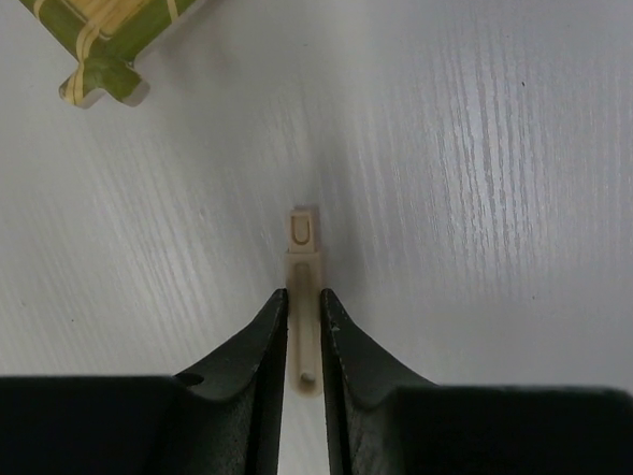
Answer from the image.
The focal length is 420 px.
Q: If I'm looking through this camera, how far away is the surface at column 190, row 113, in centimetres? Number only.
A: 13.9
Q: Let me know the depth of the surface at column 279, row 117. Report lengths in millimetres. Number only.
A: 135
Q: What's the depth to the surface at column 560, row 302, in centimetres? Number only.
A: 14.0
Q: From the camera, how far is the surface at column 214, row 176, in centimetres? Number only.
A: 14.4
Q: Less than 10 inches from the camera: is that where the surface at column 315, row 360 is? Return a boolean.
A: True
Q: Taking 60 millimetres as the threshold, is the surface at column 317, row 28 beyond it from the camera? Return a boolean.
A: True
